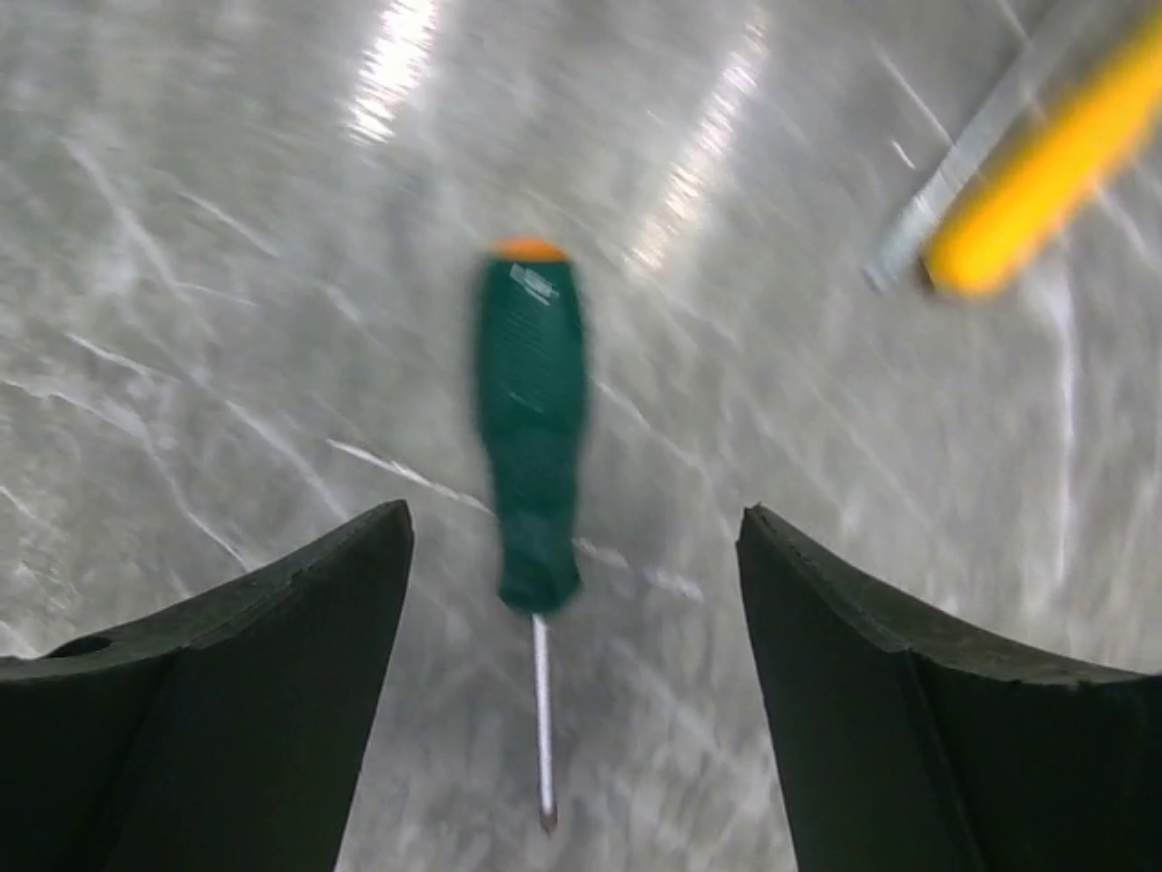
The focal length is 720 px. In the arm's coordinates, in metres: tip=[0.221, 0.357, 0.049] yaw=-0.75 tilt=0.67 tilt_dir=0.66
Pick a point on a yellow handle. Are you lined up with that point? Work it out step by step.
Yellow handle: pixel (1044, 153)
Spot straight below the gripper: (561, 488)
Offset right in the picture ≈ 0.114 m
Offset up in the picture ≈ 0.079 m
Picture right, in the arm's axes = (cos(yaw), sin(yaw)) = (cos(-0.75), sin(-0.75)) = (0.732, -0.682)
Picture up, in the arm's axes = (-sin(yaw), cos(yaw)) = (0.682, 0.732)
Move = offset right × picture right + offset up × picture up = 0.114 × (0.732, -0.682) + 0.079 × (0.682, 0.732) = (0.137, -0.020) m
New position = tip + move = (0.221, 0.357) + (0.137, -0.020) = (0.358, 0.337) m
Distance to move = √(0.137² + (-0.020)²) = 0.138 m
Lined up (within 0.02 m)? 0.138 ≥ 0.02, so no
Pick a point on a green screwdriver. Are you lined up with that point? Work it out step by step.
Green screwdriver: pixel (531, 436)
Spot straight below the gripper: (561, 488)
Offset right in the picture ≈ -0.007 m
Offset up in the picture ≈ 0.014 m
Picture right, in the arm's axes = (cos(yaw), sin(yaw)) = (cos(-0.75), sin(-0.75)) = (0.732, -0.682)
Picture up, in the arm's axes = (-sin(yaw), cos(yaw)) = (0.682, 0.732)
Move = offset right × picture right + offset up × picture up = -0.007 × (0.732, -0.682) + 0.014 × (0.682, 0.732) = (0.004, 0.015) m
New position = tip + move = (0.221, 0.357) + (0.004, 0.015) = (0.225, 0.372) m
Distance to move = √(0.004² + 0.015²) = 0.016 m
Lined up (within 0.02 m)? 0.016 < 0.02, so yes
